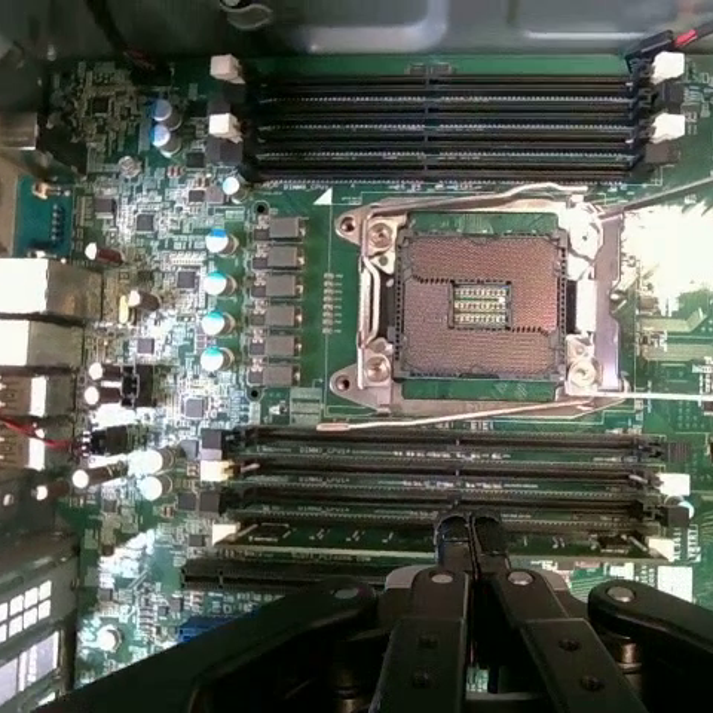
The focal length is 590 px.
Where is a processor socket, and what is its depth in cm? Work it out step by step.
Pixel: (465, 305)
Edges: (396, 304), (565, 307)
Apparent span = √((565 − 396)² + (307 − 304)²) = 169 px
Real span ≈ 5.8 cm
Depth = focal length × real span ÷ apparent span = 590 × 5.8 ÷ 169 = 20.2 cm
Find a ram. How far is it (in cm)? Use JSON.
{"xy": [340, 532], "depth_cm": 19.7}
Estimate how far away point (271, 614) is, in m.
0.09
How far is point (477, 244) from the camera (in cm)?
20.4
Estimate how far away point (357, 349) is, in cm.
20.6
